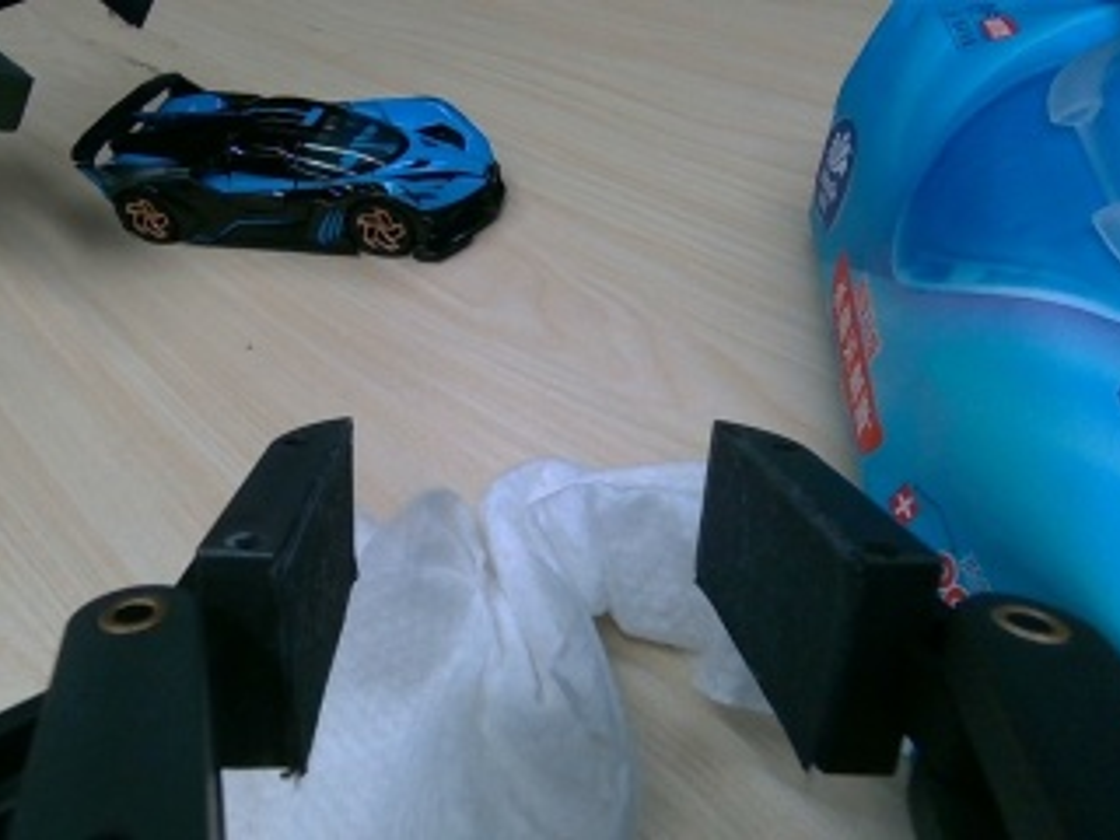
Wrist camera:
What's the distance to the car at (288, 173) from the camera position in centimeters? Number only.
25.9
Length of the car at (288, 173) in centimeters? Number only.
15.4
